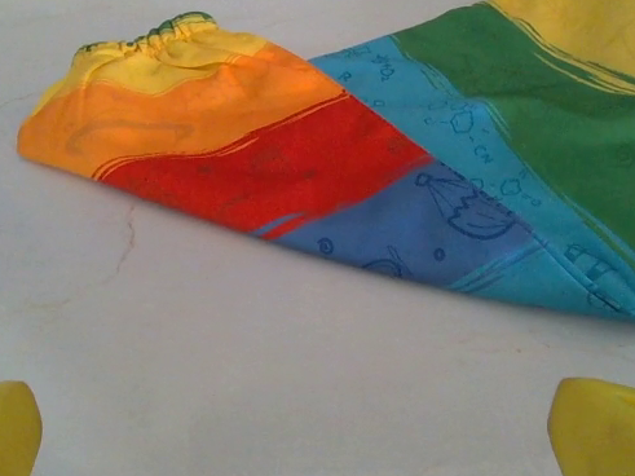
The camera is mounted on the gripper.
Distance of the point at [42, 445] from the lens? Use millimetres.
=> ~157 mm
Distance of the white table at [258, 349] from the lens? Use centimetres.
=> ~17.1 cm
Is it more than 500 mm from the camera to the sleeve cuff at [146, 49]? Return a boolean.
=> False
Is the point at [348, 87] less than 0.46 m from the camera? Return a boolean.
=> True
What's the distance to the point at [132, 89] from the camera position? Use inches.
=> ~9.5 in
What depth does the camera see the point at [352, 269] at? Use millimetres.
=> ~186 mm
